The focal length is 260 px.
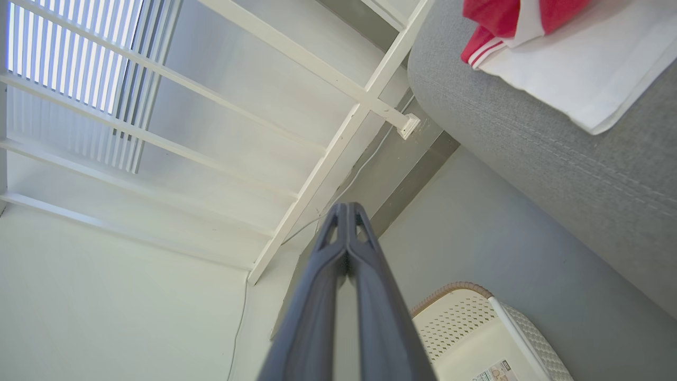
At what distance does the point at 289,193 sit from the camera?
2.908 ft

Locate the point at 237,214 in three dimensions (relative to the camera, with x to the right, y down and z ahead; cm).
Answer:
(-43.1, 10.9, 111.3)

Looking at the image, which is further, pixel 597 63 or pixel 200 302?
pixel 200 302

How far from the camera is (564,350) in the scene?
359mm

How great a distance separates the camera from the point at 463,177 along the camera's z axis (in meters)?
0.64

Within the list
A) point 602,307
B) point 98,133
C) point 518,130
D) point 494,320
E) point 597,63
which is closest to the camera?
point 597,63

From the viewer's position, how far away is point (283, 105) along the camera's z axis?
951 millimetres

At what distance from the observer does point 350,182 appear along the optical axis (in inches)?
39.18

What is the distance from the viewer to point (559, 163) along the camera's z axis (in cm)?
18.1

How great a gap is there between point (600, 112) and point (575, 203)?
2.65 inches

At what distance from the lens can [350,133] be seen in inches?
30.57

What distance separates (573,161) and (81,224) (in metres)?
1.23

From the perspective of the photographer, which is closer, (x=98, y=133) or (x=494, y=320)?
(x=494, y=320)

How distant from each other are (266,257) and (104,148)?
0.70 m

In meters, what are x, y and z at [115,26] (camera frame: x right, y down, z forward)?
(-0.616, -0.453, 0.679)

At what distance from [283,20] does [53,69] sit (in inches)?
28.37

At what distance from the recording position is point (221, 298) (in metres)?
1.01

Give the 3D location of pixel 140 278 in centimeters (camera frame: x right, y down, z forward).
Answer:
(-69.3, 31.4, 88.5)

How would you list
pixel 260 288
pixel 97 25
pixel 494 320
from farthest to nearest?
pixel 260 288, pixel 97 25, pixel 494 320

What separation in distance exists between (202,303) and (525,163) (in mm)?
1116

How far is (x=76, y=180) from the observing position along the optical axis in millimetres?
833

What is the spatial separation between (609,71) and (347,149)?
0.93 m

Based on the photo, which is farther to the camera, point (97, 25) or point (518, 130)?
point (97, 25)
